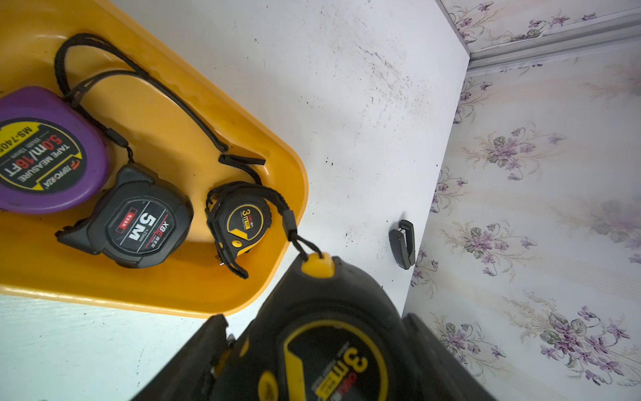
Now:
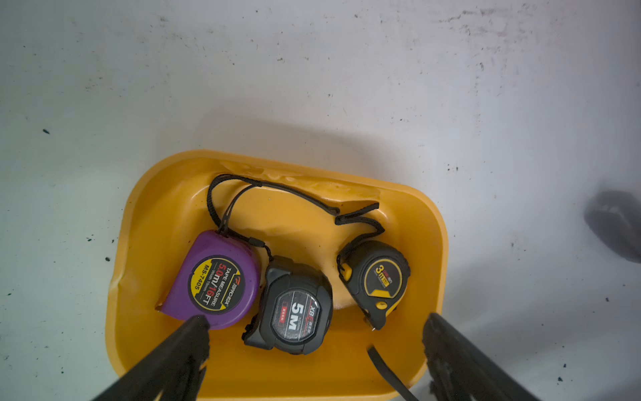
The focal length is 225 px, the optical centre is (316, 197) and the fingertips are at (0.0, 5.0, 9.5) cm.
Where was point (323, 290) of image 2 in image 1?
[183, 210]
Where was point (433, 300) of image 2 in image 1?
[278, 253]
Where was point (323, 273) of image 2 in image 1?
[189, 199]
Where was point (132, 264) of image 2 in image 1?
out of view
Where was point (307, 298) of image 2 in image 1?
[163, 213]
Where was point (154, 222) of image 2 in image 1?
out of view
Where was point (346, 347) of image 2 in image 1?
[188, 276]
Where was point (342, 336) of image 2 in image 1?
[187, 267]
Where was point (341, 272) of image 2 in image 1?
[208, 205]
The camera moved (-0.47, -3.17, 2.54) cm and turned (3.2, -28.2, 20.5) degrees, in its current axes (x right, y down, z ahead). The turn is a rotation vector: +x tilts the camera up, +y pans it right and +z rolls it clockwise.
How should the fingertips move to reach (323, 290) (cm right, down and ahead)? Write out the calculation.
In image 1: (183, 210)
Lens distortion: small, but non-square pixels can throw off triangulation
Depth by eye ≈ 19.2 cm
Right of the camera ≈ 0.5 cm
Down from the camera ≈ 7.4 cm
Offset = (right, down, depth) − fingertips = (0.5, 7.4, 19.2) − (0.0, 5.0, 9.5) = (0.5, 2.4, 9.7) cm
Between the fingers? no
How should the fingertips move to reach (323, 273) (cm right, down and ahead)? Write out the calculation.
In image 1: (189, 199)
Lens distortion: small, but non-square pixels can throw off triangulation
Depth by eye ≈ 21.2 cm
Right of the camera ≈ 0.6 cm
Down from the camera ≈ 6.6 cm
Offset = (right, down, depth) − fingertips = (0.6, 6.6, 21.2) − (0.0, 5.0, 9.5) = (0.6, 1.6, 11.7) cm
Between the fingers? no
